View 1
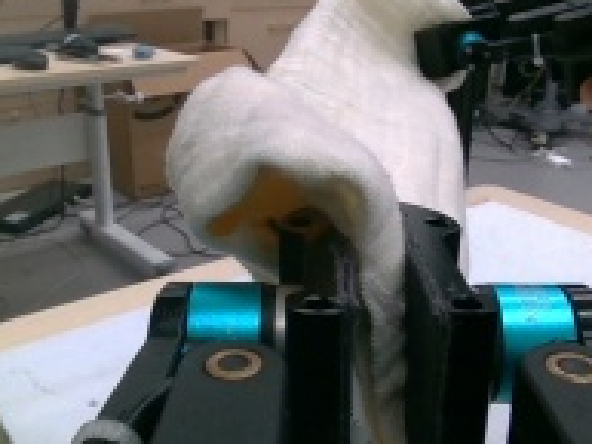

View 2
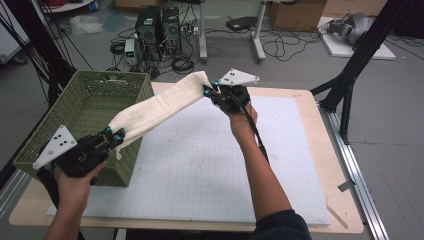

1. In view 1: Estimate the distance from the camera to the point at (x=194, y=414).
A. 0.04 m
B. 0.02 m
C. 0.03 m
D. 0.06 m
D
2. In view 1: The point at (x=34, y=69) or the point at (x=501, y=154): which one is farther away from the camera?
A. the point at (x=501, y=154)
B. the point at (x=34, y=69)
A
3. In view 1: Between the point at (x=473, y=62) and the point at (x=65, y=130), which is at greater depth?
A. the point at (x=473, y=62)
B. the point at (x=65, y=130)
B
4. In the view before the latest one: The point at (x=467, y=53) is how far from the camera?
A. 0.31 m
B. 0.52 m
A
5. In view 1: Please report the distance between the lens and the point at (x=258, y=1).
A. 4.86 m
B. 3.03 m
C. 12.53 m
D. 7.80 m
B
